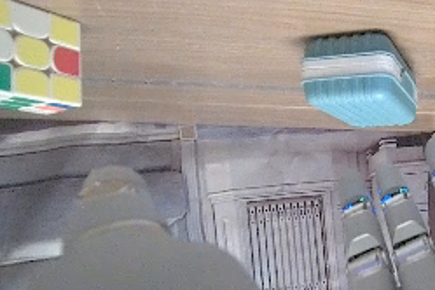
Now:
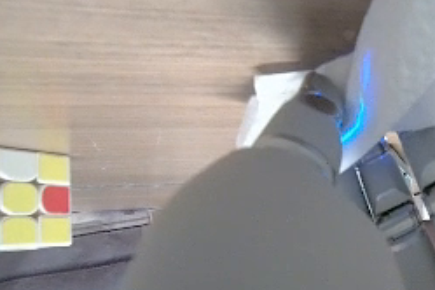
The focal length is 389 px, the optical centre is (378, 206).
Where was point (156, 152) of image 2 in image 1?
[158, 26]
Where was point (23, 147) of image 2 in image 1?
[35, 5]
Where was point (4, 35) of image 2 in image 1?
out of view
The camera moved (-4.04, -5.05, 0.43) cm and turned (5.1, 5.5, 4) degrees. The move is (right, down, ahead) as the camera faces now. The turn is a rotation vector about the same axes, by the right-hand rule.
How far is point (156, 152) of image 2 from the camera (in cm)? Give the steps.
In image 1: (158, 26)
Lens distortion: small, but non-square pixels can throw off triangulation
Depth ~ 27.9 cm
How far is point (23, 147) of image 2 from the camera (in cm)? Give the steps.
In image 1: (35, 5)
Lens distortion: small, but non-square pixels can throw off triangulation
Depth ~ 24.0 cm
